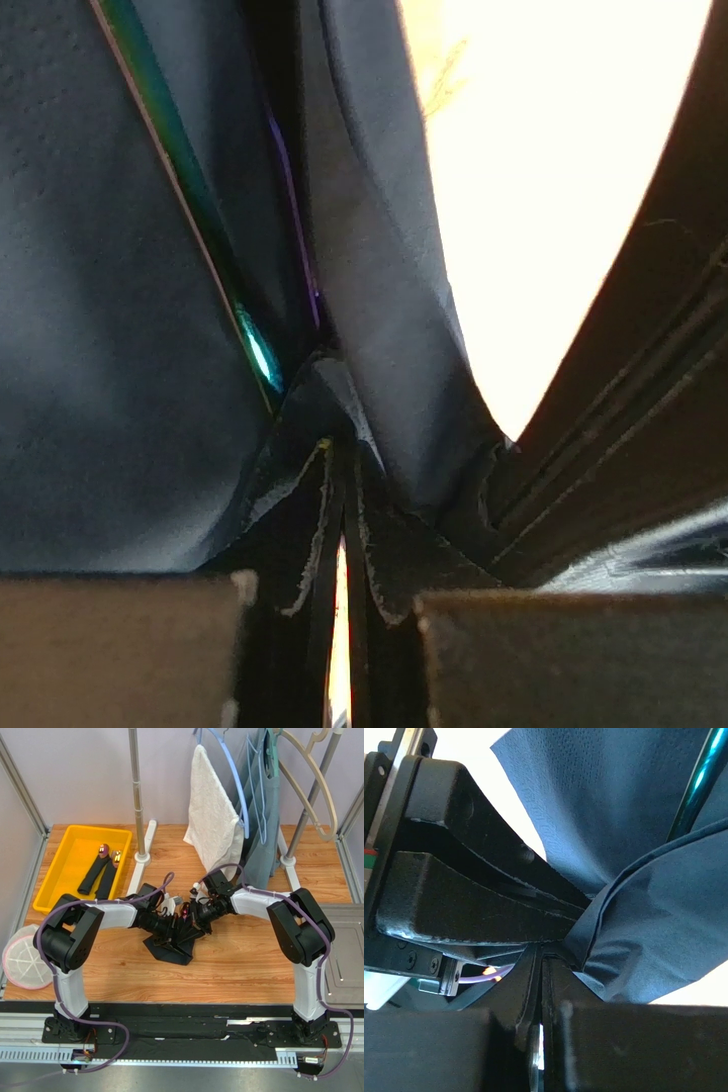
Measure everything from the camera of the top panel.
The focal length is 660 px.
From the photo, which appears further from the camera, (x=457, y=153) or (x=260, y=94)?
(x=457, y=153)

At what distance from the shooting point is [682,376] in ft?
0.209

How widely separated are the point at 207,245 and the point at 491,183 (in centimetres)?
8.6

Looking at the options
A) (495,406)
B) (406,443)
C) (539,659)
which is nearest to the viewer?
(539,659)

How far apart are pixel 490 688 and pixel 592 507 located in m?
0.048

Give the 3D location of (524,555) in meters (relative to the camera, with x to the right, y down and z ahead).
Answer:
(0.020, 0.024, 0.082)

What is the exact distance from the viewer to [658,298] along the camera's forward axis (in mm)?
68

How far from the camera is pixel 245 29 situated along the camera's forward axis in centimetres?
9.2

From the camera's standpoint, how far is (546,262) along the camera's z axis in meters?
0.211

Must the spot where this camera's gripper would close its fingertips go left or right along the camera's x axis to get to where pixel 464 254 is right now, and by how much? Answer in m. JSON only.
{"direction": "right", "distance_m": 0.030}

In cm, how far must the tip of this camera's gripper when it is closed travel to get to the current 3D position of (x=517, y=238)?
8.3

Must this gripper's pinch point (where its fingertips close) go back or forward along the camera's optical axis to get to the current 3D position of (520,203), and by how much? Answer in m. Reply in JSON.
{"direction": "forward", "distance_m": 0.031}

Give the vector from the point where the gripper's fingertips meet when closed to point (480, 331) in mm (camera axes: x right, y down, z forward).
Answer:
(40, -30, 48)

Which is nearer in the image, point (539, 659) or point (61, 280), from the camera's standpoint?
point (539, 659)

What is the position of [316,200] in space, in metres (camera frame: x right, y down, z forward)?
(-0.006, -0.021, 0.086)

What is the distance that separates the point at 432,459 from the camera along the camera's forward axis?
0.099 m

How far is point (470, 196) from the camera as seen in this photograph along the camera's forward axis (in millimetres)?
158

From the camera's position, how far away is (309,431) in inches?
5.31

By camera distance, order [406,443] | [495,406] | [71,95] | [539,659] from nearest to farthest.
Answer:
[539,659]
[71,95]
[406,443]
[495,406]

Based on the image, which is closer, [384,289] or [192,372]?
[384,289]

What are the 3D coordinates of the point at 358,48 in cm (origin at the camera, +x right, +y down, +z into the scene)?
(-0.1, -3.8, 7.9)

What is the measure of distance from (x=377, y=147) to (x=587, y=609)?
6.6 centimetres

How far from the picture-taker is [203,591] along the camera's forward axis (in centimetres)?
3.2

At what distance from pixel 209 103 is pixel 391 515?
6.5 cm

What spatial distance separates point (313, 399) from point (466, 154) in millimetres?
66

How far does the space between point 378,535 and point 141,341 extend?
4.7 cm

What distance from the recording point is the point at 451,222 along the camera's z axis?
156mm
